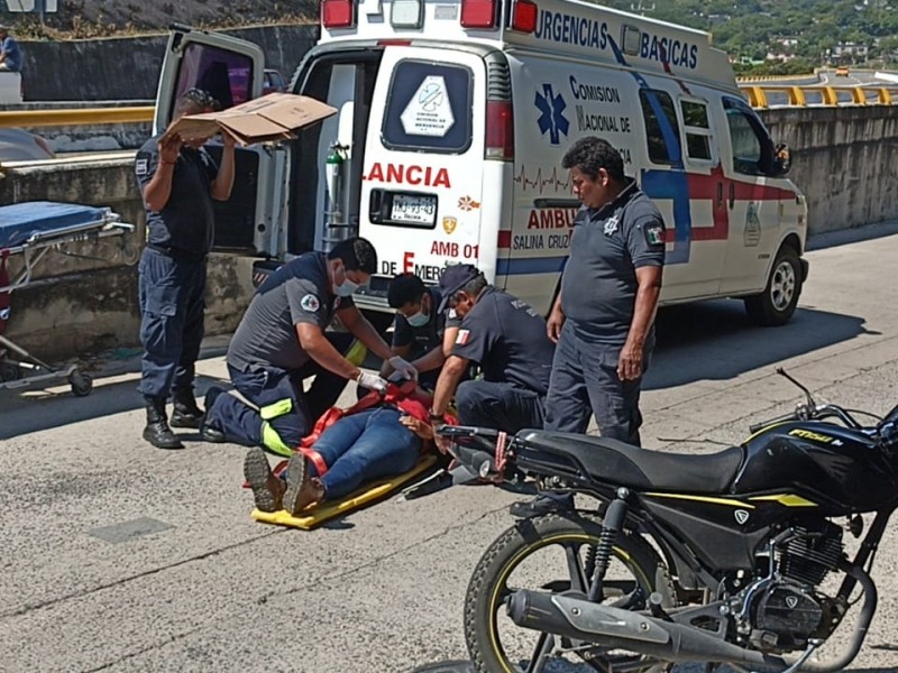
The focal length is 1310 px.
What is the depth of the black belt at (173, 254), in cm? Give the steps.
Endpoints: (145, 248), (207, 258)
Real span ≈ 33.2 cm
Apparent span = √((207 − 145)² + (258 − 248)²) = 63 px
Distance from the camera = focal length × real span ÷ apparent span = 1310 × 33.2 ÷ 63 = 690.3 cm
